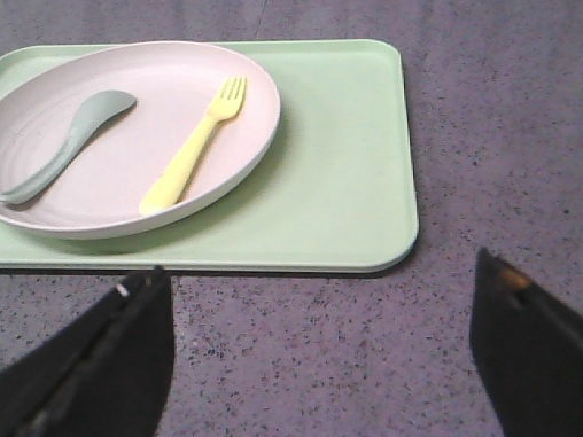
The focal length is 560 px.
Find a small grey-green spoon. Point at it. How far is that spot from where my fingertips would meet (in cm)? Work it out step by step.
Where the fingertips would meet: pixel (321, 306), depth ≈ 11.7 cm
Small grey-green spoon: pixel (102, 104), depth ≈ 44.8 cm
Ahead = object depth - fingertip depth = 44.8 - 11.7 = 33.1 cm
Right of the fingertips ≈ -16.4 cm
Down from the fingertips ≈ -6.9 cm
Distance = √(ahead² + right² + down²) = √(33.1² + (-16.4)² + (-6.9)²) = 37.6 cm
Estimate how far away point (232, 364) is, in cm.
29.1
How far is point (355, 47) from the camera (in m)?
0.52
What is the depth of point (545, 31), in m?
0.54
